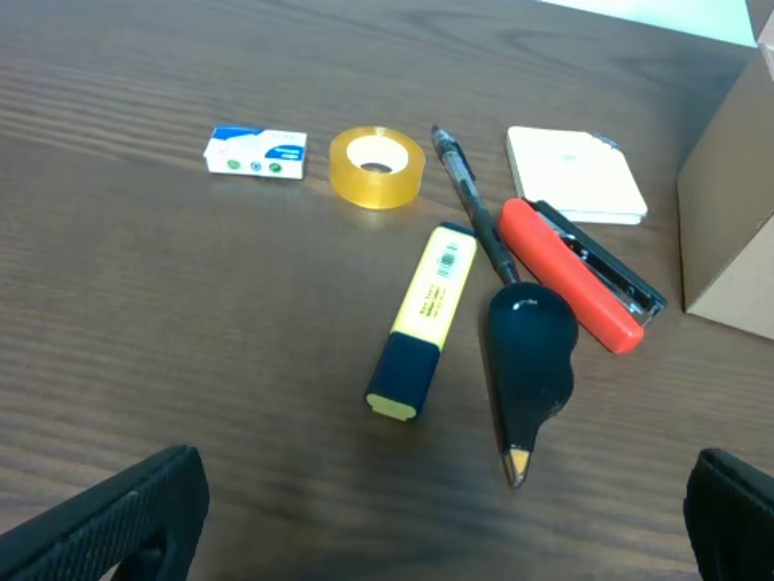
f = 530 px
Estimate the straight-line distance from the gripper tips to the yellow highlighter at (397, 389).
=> 12.3 cm
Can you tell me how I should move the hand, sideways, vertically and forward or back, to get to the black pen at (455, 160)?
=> Right 0.8 cm; up 0.1 cm; forward 26.1 cm
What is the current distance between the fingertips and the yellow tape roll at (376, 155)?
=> 24.7 cm
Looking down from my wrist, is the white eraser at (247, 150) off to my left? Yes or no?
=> Yes
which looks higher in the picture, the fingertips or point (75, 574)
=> The fingertips
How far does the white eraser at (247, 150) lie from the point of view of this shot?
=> 29.3 cm
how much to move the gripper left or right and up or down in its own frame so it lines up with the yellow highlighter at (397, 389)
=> Left 1.8 cm; down 6.0 cm
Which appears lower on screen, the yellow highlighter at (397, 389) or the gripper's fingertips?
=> The gripper's fingertips
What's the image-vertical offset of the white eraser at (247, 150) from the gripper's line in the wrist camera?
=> Up 1.4 cm
